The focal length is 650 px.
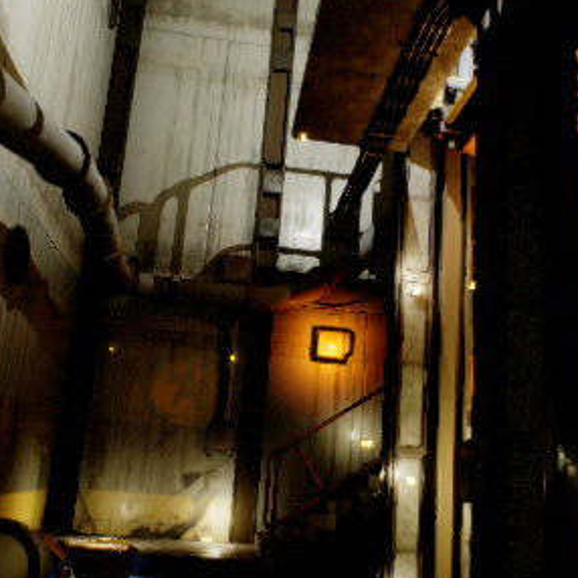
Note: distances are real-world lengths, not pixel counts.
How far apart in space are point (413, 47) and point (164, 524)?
9.28 meters

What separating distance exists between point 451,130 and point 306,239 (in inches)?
164

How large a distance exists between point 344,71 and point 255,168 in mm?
5133

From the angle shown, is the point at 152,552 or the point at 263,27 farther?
the point at 263,27

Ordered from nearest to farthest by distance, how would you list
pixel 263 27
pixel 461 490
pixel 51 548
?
1. pixel 461 490
2. pixel 51 548
3. pixel 263 27

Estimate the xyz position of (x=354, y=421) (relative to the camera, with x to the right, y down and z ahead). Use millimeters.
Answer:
(1349, 2728, 13021)

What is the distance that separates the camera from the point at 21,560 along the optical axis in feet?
20.8

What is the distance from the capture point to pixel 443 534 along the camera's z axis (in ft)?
32.9

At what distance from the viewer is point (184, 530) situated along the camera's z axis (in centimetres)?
1211

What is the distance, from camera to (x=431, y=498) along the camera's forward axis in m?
10.2

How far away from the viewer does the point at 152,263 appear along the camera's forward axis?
13.5 meters

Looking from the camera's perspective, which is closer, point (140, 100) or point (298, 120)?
point (298, 120)

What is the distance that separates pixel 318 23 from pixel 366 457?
26.8 feet

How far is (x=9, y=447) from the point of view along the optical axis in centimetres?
951

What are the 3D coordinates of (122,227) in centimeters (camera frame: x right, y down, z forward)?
(-345, -124, 1362)

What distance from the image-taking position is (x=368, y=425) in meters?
13.0

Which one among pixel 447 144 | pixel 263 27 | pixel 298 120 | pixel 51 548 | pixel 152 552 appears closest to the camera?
pixel 51 548

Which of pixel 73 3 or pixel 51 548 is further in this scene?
pixel 73 3

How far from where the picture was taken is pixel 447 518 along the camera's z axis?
398 inches

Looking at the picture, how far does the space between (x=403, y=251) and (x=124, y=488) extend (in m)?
6.86

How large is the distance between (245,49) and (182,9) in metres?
1.69

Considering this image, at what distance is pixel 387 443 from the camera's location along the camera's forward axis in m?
10.4

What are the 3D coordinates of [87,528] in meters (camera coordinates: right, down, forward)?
(-3.77, 4.52, 11.94)
